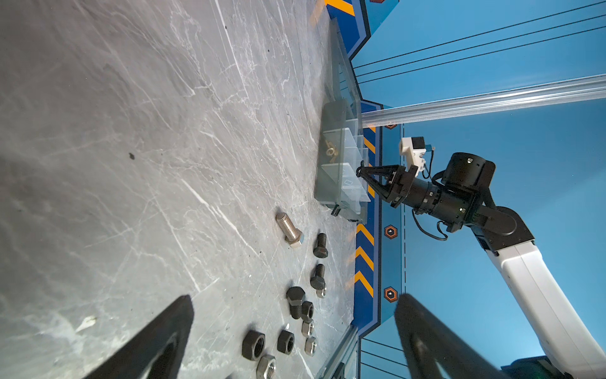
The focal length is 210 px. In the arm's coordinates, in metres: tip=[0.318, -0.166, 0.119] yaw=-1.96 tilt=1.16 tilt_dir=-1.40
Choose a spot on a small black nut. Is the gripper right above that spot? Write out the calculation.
Small black nut: pixel (253, 344)
Where the gripper would land: (149, 271)
Gap right in the image ≈ 0.096 m
Gap up in the image ≈ -0.096 m
Image right, in the arm's axes = (cos(yaw), sin(yaw)) = (cos(-1.96), sin(-1.96)) = (-0.379, -0.925)
Image up, in the arm's axes = (-sin(yaw), cos(yaw)) = (0.925, -0.379)
Move = gap right * image right + gap up * image up = 0.096 * (-0.379, -0.925) + (-0.096) * (0.925, -0.379) = (-0.125, -0.052) m
Target = tip + move = (0.318, -0.166) + (-0.125, -0.052) = (0.193, -0.218) m
Length of the move = sqrt((-0.125)^2 + (-0.052)^2) = 0.135 m
Lined up (within 0.02 m)? 0.135 >= 0.02, so no
